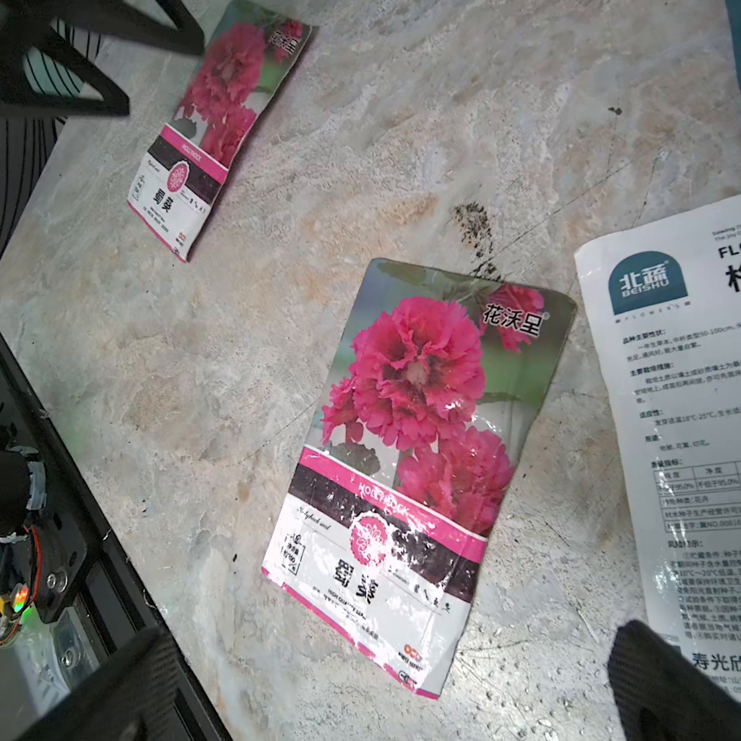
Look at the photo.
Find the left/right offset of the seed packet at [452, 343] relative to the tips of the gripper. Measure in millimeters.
From here, 32 millimeters right.

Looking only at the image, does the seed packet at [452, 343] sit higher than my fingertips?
Yes.

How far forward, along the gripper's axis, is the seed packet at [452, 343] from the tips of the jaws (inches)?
Around 5.5 inches forward.

